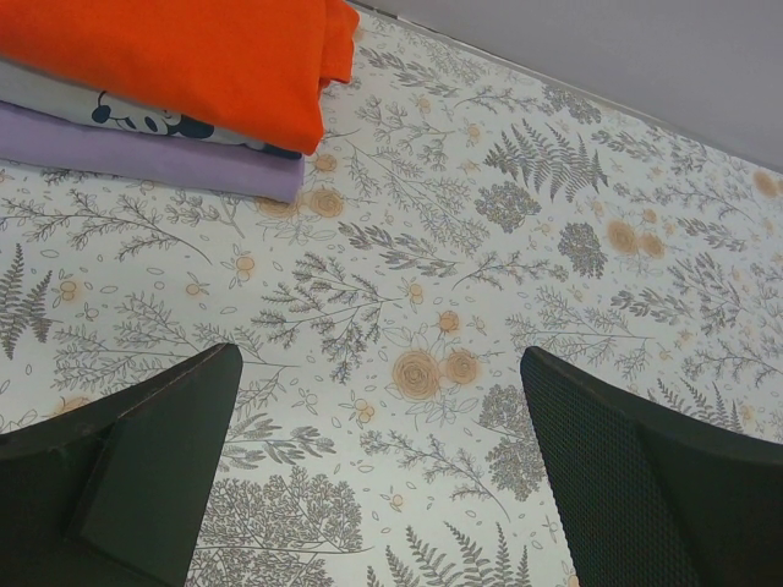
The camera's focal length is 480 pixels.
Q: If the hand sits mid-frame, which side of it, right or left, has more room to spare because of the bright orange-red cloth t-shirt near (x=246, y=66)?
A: right
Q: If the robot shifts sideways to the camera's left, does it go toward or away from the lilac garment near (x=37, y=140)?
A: toward
